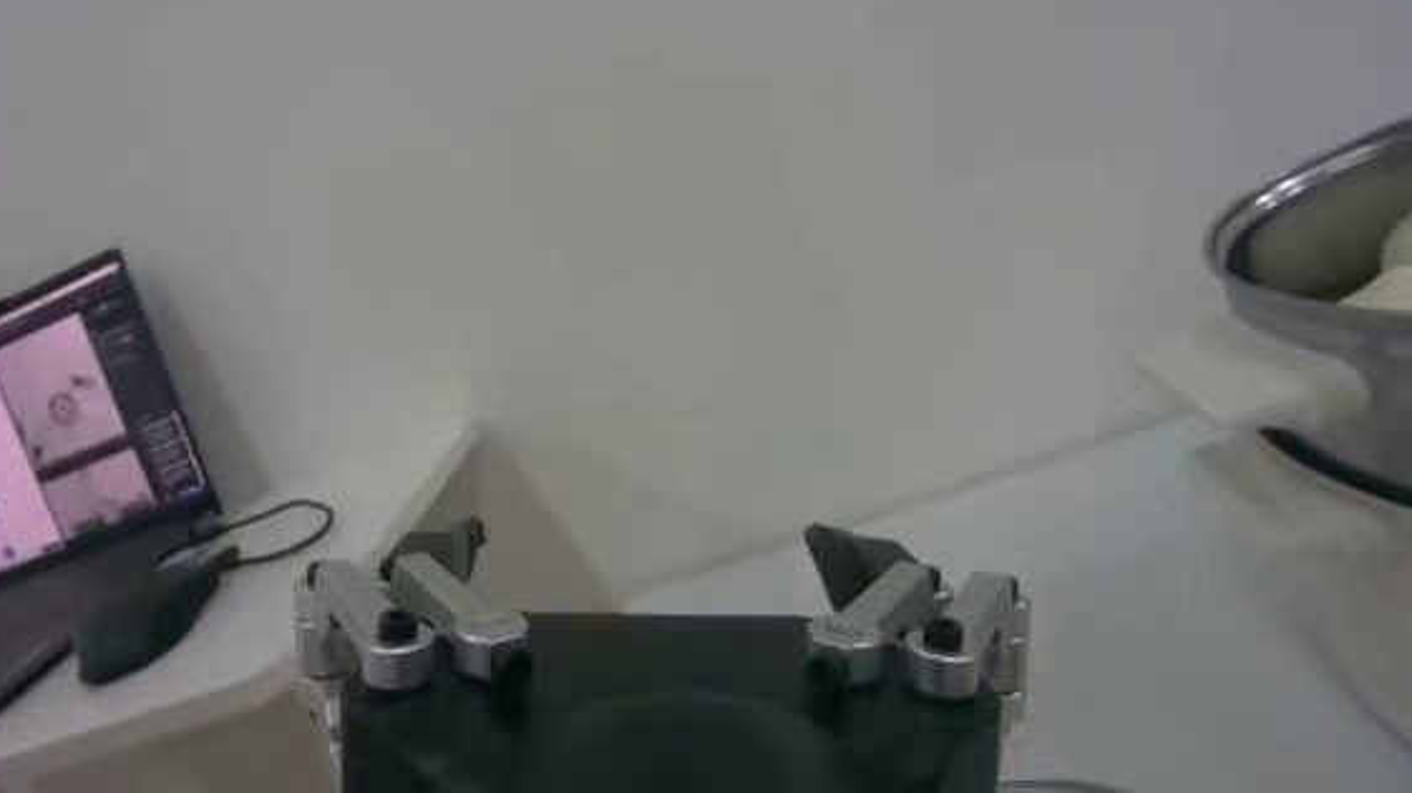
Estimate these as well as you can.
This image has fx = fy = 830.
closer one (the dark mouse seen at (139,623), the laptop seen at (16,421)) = dark mouse
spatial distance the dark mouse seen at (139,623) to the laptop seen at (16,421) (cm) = 40
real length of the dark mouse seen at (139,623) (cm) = 11
